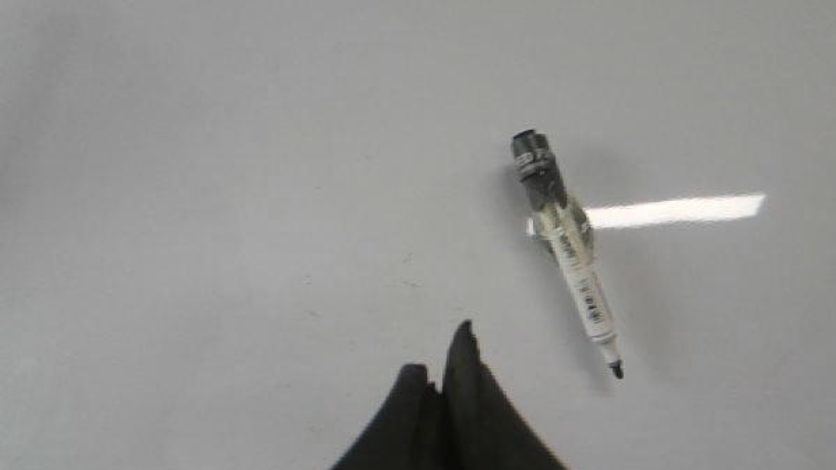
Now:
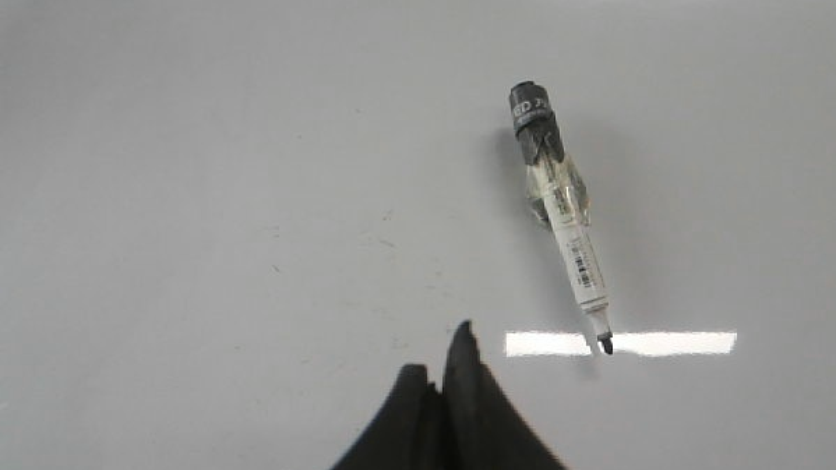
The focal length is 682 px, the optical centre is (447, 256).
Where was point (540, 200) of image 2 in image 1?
[548, 241]
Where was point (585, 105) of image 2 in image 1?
[587, 136]
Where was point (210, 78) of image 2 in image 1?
[226, 137]
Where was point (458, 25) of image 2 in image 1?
[458, 62]
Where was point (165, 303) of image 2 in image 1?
[217, 355]
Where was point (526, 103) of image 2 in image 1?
[529, 155]
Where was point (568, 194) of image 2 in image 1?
[574, 240]
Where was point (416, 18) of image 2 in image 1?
[416, 59]
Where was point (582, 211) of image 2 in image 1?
[589, 251]
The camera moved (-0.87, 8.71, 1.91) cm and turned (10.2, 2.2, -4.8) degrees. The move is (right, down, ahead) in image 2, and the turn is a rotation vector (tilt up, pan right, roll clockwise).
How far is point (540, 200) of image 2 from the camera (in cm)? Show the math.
Match in image 1: (548, 241)
Lens distortion: small
Corrected for the turn = (548, 241) rotated by (-10.2, -2.2, 4.8) degrees = (518, 370)
Parallax in y = 370 − 200 = 170 px
Pixels from centre = 370 − 256 = 114 px
Depth = (focal length × move down − pixels from centre × move ahead) / parallax = (682 × 8.71 − 114 × 1.91) / 170 = (5940.22 − 217.74) / 170 = 5722.48 / 170 = 33.7 cm
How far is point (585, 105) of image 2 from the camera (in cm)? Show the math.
Match in image 1: (587, 136)
Lens distortion: small
Corrected for the turn = (587, 136) rotated by (-10.2, -2.2, 4.8) degrees = (562, 270)
Parallax in y = 270 − 105 = 165 px
Pixels from centre = 270 − 256 = 14 px
Depth = (focal length × move down − pixels from centre × move ahead) / parallax = (682 × 8.71 − 14 × 1.91) / 165 = (5940.22 − 26.74) / 165 = 5913.48 / 165 = 35.8 cm
